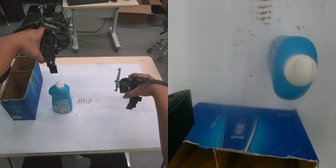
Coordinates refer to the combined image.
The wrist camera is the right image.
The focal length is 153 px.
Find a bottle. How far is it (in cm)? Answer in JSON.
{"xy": [293, 68], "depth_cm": 15.2}
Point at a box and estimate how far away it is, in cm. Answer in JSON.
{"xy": [253, 131], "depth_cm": 27.3}
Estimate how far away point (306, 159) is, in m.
0.218
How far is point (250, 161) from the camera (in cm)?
32.7
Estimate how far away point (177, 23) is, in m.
0.334
